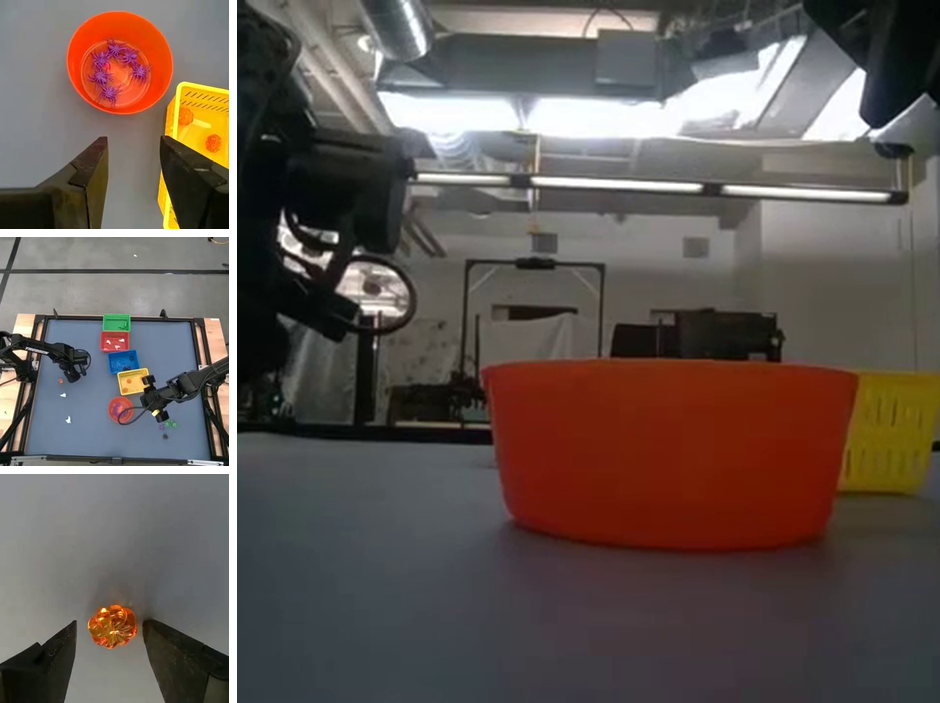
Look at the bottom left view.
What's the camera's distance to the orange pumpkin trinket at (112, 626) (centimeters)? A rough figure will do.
The orange pumpkin trinket at (112, 626) sits about 10 cm away.
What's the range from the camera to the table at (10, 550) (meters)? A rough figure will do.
I'd say 0.11 m.
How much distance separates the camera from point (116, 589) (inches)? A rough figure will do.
I'd say 4 in.
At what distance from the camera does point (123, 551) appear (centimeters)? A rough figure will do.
The camera is 10 cm from point (123, 551).
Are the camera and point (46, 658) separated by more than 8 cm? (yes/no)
No
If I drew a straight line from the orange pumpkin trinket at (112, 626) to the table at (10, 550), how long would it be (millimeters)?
69 mm
